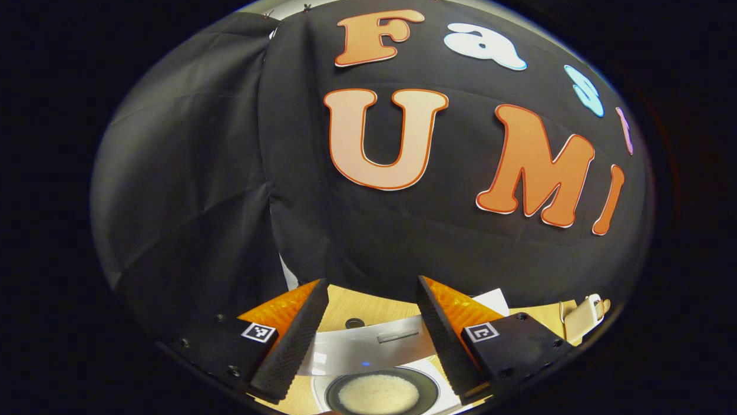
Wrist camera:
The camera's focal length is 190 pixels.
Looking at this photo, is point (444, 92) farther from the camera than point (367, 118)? No
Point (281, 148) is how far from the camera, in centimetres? Around 57.7 cm
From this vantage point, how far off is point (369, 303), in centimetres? Around 53.9 cm
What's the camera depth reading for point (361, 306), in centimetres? Around 53.0 cm
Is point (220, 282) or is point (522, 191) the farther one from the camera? Point (220, 282)
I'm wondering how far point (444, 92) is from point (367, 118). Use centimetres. Around 21.5 cm
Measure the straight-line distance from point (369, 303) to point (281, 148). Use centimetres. Around 66.2 cm
